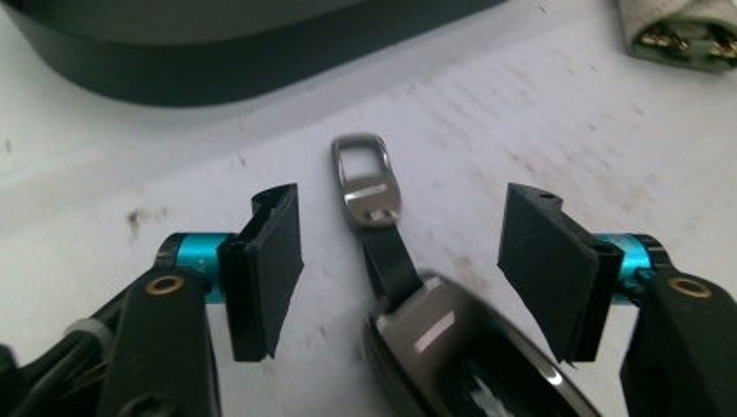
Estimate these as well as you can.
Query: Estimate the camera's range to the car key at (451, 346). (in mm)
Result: about 85 mm
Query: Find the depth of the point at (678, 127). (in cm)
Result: about 18 cm
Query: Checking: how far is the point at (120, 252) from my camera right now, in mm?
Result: about 121 mm
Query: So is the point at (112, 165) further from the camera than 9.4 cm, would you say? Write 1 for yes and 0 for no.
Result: 1
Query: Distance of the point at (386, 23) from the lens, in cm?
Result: about 17 cm
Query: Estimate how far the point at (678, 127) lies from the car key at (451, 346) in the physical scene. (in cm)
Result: about 18 cm
